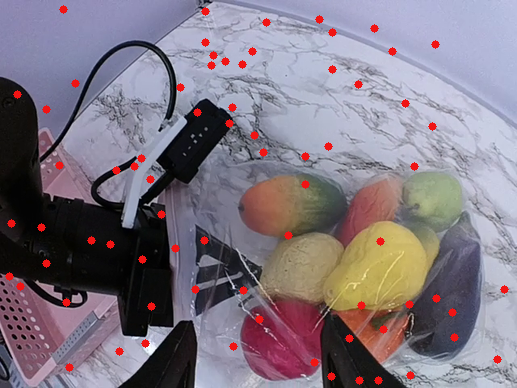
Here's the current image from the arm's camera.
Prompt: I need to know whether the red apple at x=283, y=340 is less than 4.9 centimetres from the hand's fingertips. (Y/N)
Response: N.

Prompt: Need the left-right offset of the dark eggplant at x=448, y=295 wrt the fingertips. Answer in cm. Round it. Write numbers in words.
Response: Right sixteen centimetres.

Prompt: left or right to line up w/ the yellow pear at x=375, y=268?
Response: Right.

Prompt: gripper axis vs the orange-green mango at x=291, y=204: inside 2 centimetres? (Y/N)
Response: N.

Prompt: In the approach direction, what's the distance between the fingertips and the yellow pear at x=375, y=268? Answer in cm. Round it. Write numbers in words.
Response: Eight centimetres.

